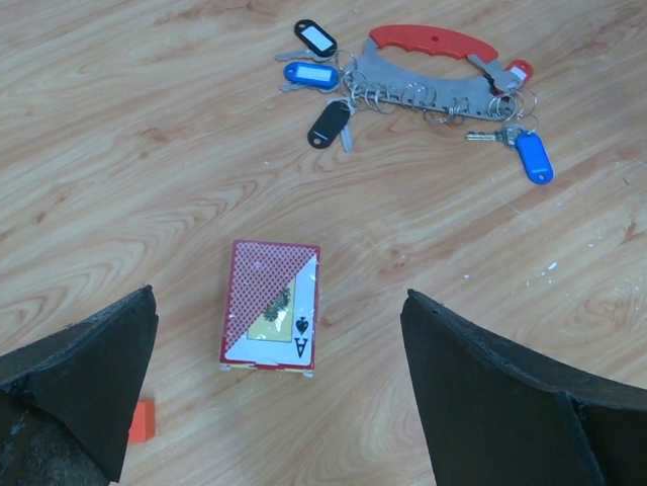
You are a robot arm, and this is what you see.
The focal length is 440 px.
[request] If x runs from the photo's left edge rightward, is the orange block @ (x=142, y=430)'s x minus the blue-tagged key @ (x=302, y=73)'s x negative?
[reply] yes
[request] If a plate must go to the right of both the blue-tagged key @ (x=302, y=73) and the orange block @ (x=142, y=430) in the image, which one must it go beside, the blue-tagged key @ (x=302, y=73) or the orange block @ (x=142, y=430)?
[reply] the blue-tagged key
